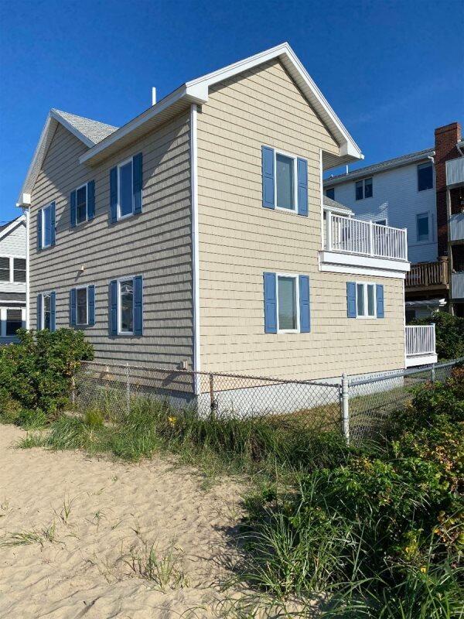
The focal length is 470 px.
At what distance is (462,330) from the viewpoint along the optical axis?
818 inches

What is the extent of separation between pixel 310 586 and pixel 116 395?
707 centimetres

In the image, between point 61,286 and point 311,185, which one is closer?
point 311,185

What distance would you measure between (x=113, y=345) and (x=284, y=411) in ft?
16.9

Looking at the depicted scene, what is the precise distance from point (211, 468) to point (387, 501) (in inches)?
129

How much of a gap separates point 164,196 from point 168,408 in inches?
206

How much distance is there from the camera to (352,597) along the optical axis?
10.9 feet

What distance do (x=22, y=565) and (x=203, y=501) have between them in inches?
76.8

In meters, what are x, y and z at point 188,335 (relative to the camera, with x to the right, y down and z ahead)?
(-0.97, 0.57, 10.51)

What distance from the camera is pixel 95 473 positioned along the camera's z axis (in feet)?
21.3

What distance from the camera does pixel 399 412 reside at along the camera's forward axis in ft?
21.8

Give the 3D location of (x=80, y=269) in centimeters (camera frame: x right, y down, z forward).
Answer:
(-473, -124, 1475)

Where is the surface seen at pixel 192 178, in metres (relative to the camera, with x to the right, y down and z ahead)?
(-0.88, -2.89, 10.45)

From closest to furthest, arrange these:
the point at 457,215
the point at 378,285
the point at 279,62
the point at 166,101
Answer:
the point at 166,101 < the point at 279,62 < the point at 378,285 < the point at 457,215

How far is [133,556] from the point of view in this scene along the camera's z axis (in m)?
4.12

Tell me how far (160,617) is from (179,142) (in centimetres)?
971

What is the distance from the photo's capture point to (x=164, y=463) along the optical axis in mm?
6836

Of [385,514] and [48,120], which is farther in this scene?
[48,120]

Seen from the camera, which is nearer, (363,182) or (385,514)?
(385,514)

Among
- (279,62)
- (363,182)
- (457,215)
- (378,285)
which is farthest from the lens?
(363,182)

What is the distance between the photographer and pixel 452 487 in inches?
146

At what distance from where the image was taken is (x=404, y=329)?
16344 millimetres

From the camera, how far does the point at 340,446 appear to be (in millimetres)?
5816
